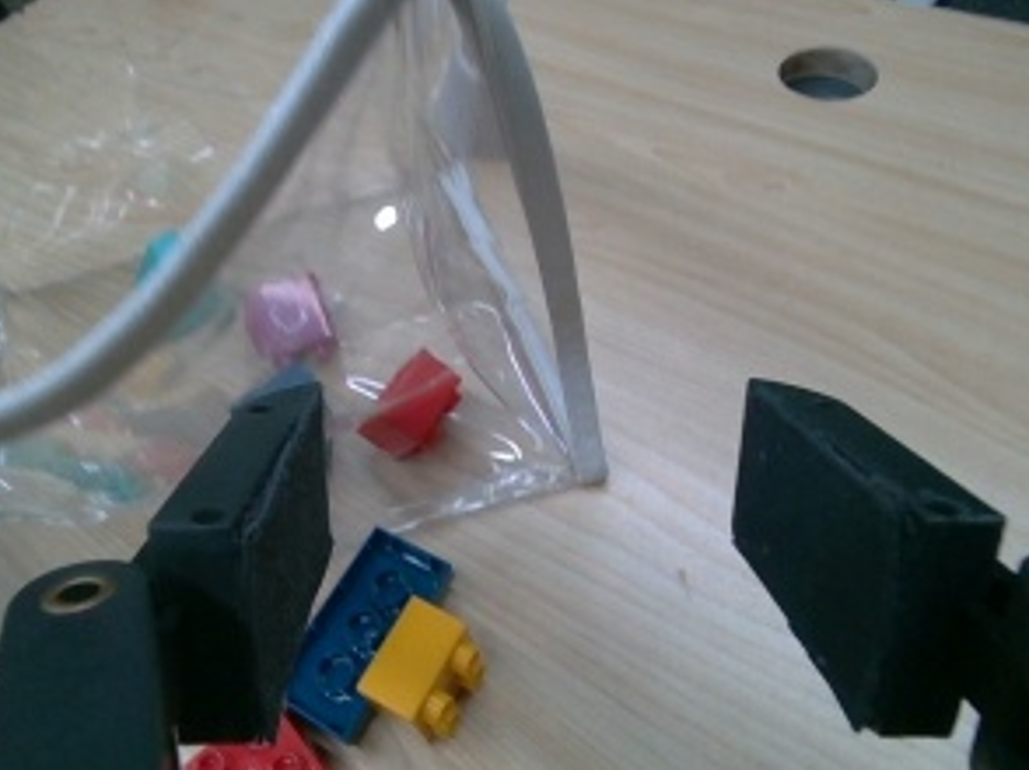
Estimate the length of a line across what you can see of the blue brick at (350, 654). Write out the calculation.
Real size ≈ 6.3 cm
Endpoints: (312, 722), (414, 546)
Apparent size = √((414 − 312)² + (722 − 546)²) = 203 px
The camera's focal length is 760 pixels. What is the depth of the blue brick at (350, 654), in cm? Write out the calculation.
Distance from the camera = focal length × real size / apparent size = 760 × 6.3 / 203 = 23.6 cm
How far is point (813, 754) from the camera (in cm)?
21.9
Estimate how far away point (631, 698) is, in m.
0.235
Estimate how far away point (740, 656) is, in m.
0.238
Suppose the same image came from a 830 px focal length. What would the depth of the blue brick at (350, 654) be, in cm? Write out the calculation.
Distance from the camera = focal length × real size / apparent size = 830 × 6.3 / 203 = 25.8 cm
